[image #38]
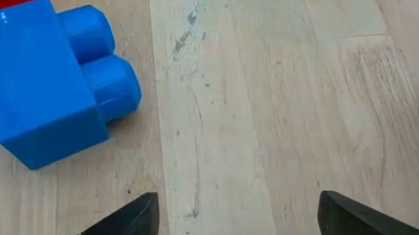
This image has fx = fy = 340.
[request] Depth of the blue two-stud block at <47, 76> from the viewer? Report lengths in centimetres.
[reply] 13.6 cm.
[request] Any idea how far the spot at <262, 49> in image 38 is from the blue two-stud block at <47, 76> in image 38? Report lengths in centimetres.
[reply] 11.2 cm.
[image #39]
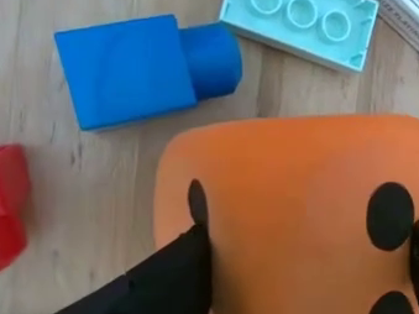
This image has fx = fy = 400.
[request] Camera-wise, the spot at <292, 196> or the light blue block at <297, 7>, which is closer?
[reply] The spot at <292, 196>.
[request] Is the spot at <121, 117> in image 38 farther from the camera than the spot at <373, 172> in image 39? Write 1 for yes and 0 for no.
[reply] 1
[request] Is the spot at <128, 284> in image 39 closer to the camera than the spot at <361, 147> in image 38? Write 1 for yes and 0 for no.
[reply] 1
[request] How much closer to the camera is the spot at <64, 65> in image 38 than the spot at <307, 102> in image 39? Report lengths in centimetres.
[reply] 2.4 cm.
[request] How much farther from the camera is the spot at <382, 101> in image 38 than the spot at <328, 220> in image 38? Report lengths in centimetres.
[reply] 8.6 cm.
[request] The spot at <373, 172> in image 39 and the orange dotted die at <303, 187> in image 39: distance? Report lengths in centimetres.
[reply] 1.8 cm.
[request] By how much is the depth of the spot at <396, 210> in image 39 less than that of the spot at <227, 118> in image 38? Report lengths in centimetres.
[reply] 8.0 cm.
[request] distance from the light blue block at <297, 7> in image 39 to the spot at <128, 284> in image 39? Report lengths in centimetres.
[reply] 12.6 cm.
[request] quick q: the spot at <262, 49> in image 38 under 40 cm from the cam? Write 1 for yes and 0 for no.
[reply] 1
